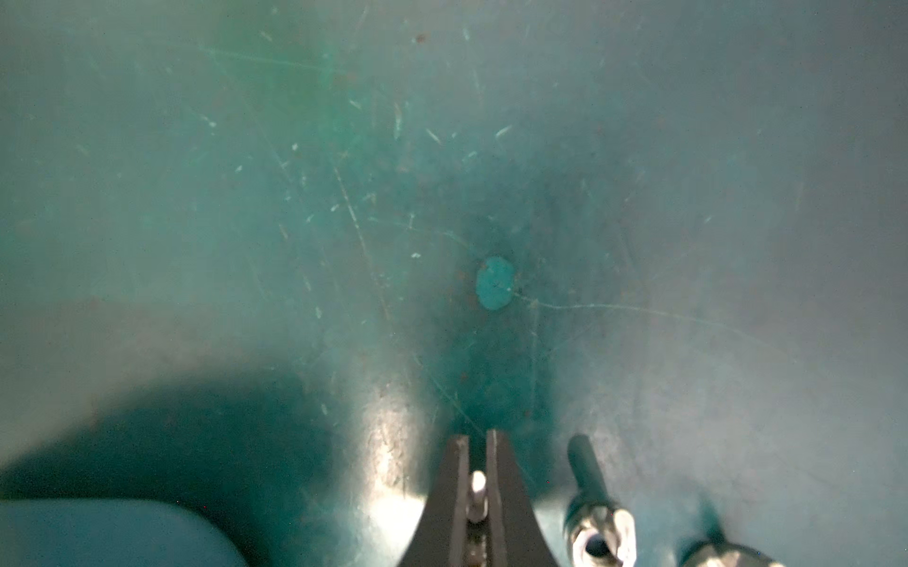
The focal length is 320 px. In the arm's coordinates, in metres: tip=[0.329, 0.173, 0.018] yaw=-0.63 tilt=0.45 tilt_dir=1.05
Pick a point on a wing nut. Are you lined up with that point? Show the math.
Wing nut: at (477, 483)
Spot straight below the gripper: (457, 449)
Offset right in the picture ≈ 0.005 m
Offset up in the picture ≈ 0.003 m
Picture right, in the arm's axes = (cos(yaw), sin(yaw)) = (cos(-0.63), sin(-0.63)) = (0.808, -0.589)
Picture up, in the arm's axes = (-sin(yaw), cos(yaw)) = (0.589, 0.808)
Move = offset right × picture right + offset up × picture up = 0.005 × (0.808, -0.589) + 0.003 × (0.589, 0.808) = (0.006, -0.001) m
New position = tip + move = (0.329, 0.173) + (0.006, -0.001) = (0.335, 0.172) m
Distance to move = √(0.006² + (-0.001)²) = 0.006 m
Lined up (within 0.02 m)? 0.006 < 0.02, so yes
